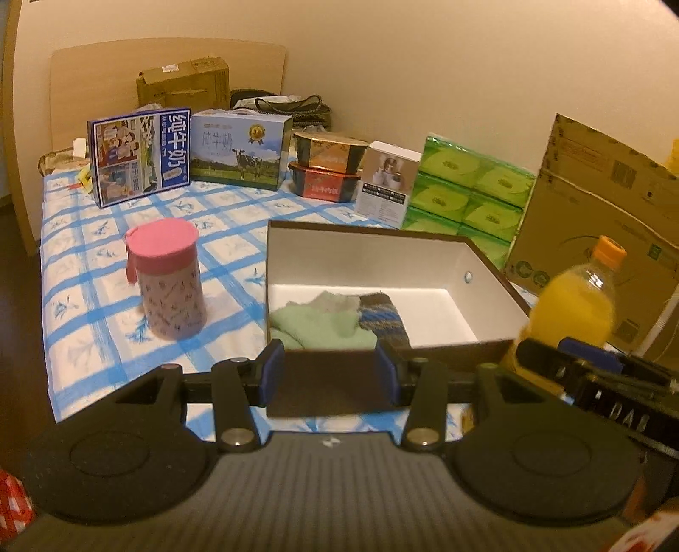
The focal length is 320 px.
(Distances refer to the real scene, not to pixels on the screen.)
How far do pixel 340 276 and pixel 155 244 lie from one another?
0.970 ft

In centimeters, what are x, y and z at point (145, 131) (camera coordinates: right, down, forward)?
(-46.2, -34.1, 63.7)

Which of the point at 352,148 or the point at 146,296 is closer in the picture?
the point at 146,296

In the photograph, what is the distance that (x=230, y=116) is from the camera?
761 millimetres

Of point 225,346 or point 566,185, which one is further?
point 566,185

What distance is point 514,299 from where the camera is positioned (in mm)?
394

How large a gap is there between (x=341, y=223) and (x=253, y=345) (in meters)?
0.420

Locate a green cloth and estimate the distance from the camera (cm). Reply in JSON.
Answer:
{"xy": [314, 325], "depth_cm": 40.3}

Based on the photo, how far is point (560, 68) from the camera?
0.726m

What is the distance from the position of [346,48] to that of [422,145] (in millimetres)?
657

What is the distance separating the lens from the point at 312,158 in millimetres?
795

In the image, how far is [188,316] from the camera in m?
0.370

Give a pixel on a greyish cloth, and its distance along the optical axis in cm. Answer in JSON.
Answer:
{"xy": [337, 300], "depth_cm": 44.5}

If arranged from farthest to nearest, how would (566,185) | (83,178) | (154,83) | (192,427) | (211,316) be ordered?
(154,83) > (83,178) > (566,185) > (211,316) > (192,427)

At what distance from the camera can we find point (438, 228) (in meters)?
0.696

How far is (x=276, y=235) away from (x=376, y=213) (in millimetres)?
390

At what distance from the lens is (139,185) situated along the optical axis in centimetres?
69.1

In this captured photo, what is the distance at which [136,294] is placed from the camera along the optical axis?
0.422 m

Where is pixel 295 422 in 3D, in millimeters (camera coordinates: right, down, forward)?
(-39, 167, 314)

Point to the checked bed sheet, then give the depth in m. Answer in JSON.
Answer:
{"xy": [85, 272], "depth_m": 0.434}
